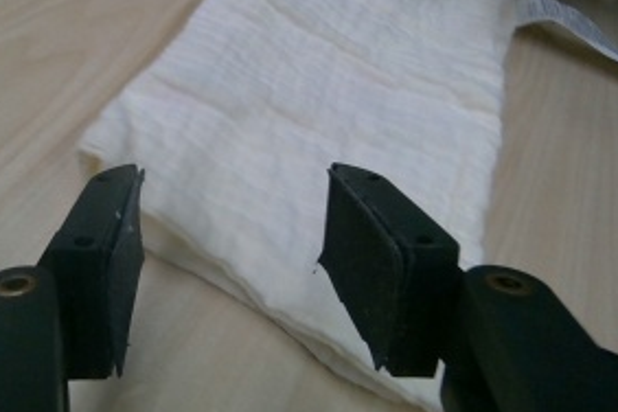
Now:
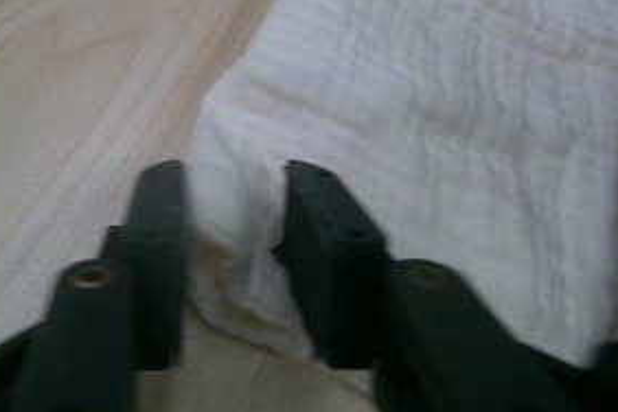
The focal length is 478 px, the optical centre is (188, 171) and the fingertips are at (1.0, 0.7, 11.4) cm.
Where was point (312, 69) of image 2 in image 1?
[197, 71]
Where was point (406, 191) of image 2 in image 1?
[257, 157]
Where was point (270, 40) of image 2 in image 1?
[171, 54]
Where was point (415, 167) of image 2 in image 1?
[265, 143]
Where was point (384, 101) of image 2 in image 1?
[247, 96]
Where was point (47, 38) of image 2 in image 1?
[18, 50]
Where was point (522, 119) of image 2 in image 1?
[351, 120]
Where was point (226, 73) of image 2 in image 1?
[139, 74]
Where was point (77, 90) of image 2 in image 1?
[36, 85]
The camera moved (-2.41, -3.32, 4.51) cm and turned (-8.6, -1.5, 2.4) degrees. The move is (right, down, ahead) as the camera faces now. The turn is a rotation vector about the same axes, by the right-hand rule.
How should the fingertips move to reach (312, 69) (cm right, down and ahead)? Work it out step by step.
Match in image 1: (197, 71)
Lens distortion: small
Corrected for the turn = (197, 71) rotated by (8.6, 1.5, -2.4) degrees = (204, -8)
Shift in x = 204 − 312 = -108 px
Pixels from centre = 204 − 188 = 16 px
Depth = (focal length × move right − pixels from centre × move ahead) / shift = (478 × (-2.41) − 16 × 4.51) / (-108) = (-1151.98 − 72.16) / (-108) = -1224.14 / (-108) = 11.3 cm
Right of the camera = (x − centre x) × depth / focal length = (312 − 188) × 11.3 / 478 = 2.9 cm
Down from the camera = (y − centre y) × depth / focal length = (69 − 171) × 11.3 / 478 = -2.4 cm
Offset = (right, down, depth) − fingertips = (2.9, -2.4, 11.3) − (1.0, 0.7, 11.4) = (1.9, -3.1, -0.1) cm
Is that point where the fingertips would close? no
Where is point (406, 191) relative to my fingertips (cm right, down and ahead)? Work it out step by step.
Match in image 1: (257, 157)
Lens distortion: small
Corrected for the turn = (257, 157) rotated by (8.6, 1.5, -2.4) degrees = (269, 81)
Shift in x = 269 − 406 = -137 px
Pixels from centre = 269 − 188 = 81 px
Depth = (focal length × move right − pixels from centre × move ahead) / shift = (478 × (-2.41) − 81 × 4.51) / (-137) = (-1151.98 − 365.31) / (-137) = -1517.29 / (-137) = 11.1 cm
Right of the camera = (x − centre x) × depth / focal length = (406 − 188) × 11.1 / 478 = 5.1 cm
Down from the camera = (y − centre y) × depth / focal length = (191 − 171) × 11.1 / 478 = 0.5 cm
Offset = (right, down, depth) − fingertips = (5.1, 0.5, 11.1) − (1.0, 0.7, 11.4) = (4.1, -0.2, -0.3) cm
Is that point where the fingertips would close? maybe
